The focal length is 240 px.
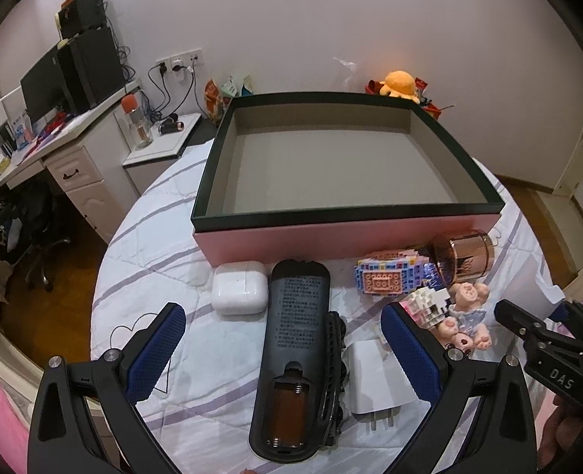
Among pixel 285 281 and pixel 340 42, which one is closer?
pixel 285 281

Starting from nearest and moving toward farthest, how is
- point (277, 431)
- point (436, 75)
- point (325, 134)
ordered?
1. point (277, 431)
2. point (325, 134)
3. point (436, 75)

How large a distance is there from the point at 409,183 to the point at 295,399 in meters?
0.25

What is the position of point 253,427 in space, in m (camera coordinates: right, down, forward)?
(-0.022, 0.119, 0.111)

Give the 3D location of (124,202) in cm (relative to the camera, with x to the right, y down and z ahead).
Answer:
(-74.9, -15.7, 86.2)

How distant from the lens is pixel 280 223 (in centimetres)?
15.9

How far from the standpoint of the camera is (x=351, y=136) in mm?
312

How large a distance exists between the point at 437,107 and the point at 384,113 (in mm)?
1105

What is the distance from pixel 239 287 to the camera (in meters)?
0.16

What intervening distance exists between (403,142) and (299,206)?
0.21 meters

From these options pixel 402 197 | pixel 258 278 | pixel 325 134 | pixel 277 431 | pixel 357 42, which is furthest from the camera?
pixel 357 42

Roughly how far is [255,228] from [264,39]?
3.481 feet

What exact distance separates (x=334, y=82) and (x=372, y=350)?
1.10 metres

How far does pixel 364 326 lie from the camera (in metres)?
0.16

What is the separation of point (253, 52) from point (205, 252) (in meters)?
1.06

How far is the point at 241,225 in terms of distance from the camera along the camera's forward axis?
15.7 cm

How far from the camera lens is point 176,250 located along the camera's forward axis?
0.661 ft

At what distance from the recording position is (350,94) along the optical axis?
293 millimetres

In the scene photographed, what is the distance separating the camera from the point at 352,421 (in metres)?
0.12

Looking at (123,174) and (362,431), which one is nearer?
(362,431)

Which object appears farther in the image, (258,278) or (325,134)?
(325,134)

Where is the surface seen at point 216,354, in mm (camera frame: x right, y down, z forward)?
(-53, 84, 148)

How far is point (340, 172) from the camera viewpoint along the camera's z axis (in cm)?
26.2
